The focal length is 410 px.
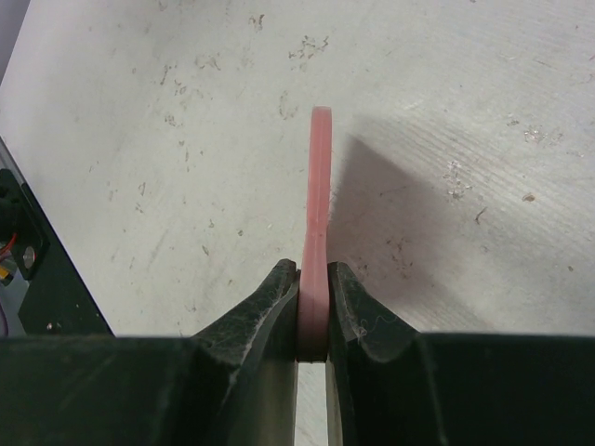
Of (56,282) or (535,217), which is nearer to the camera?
(535,217)

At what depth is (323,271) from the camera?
5.03 inches

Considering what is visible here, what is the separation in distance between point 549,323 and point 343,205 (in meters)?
0.147

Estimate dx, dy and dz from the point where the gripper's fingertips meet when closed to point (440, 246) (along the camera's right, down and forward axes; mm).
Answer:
(83, -3, 96)

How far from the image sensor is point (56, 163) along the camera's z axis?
56.4 cm

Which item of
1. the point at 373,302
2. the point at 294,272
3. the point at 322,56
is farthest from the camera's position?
the point at 322,56

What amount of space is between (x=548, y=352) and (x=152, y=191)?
43.2 centimetres

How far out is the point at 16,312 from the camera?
58.7cm

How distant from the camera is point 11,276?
1.978ft

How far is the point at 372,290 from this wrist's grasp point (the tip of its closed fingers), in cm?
13.2

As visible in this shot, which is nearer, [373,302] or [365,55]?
[373,302]

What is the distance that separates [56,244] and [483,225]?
52.4 centimetres

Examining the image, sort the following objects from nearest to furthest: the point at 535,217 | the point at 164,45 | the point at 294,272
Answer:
the point at 294,272, the point at 535,217, the point at 164,45

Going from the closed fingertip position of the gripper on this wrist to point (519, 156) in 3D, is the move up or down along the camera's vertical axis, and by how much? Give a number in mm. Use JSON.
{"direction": "up", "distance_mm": 56}

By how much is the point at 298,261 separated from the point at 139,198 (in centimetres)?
22.0

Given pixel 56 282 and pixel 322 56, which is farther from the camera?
pixel 56 282

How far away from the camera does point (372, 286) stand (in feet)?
0.887

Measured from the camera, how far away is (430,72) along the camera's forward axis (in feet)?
0.852

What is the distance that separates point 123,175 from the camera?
462mm

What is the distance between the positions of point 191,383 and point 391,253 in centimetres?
24.0

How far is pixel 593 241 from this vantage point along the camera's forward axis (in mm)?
199

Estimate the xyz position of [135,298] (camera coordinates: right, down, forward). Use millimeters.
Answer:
(-168, 79, 427)

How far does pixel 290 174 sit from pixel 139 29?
11.67 inches

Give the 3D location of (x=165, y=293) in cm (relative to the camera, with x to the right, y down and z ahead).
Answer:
(-12.7, 6.8, 39.8)

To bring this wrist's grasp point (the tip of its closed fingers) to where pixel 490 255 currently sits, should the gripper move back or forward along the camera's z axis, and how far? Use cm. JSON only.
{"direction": "forward", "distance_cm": 7.8}

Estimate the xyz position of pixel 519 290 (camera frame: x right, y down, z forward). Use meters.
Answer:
(0.124, 0.038, 0.217)

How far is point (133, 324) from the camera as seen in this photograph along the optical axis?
42.5cm
